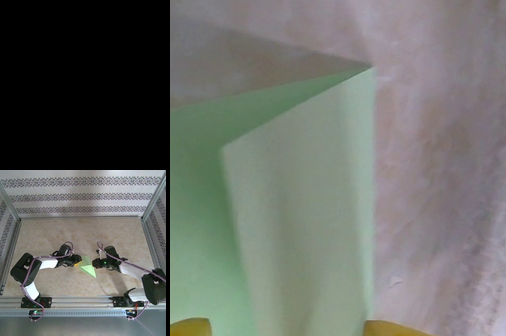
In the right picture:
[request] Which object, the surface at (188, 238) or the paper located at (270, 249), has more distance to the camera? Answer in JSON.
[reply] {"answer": "paper located at (270, 249)"}
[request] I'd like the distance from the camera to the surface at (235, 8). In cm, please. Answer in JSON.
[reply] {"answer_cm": 9.3}
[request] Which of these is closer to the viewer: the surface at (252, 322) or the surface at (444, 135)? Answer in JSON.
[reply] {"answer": "surface at (252, 322)"}
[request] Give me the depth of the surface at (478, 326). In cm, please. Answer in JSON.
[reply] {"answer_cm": 40.9}
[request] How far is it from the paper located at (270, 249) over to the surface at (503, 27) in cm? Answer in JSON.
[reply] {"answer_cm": 20.2}
